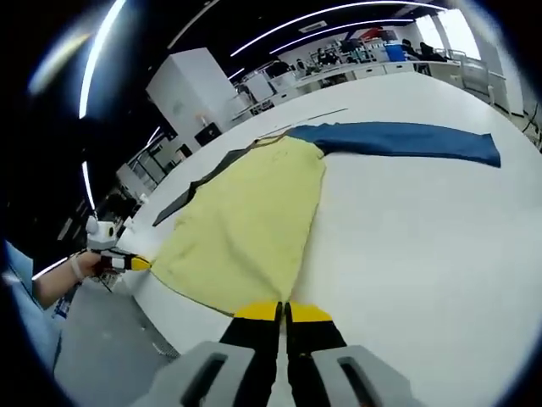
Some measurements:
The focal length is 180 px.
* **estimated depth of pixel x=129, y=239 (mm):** 670
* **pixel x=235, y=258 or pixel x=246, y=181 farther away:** pixel x=246, y=181
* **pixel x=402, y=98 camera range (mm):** 297
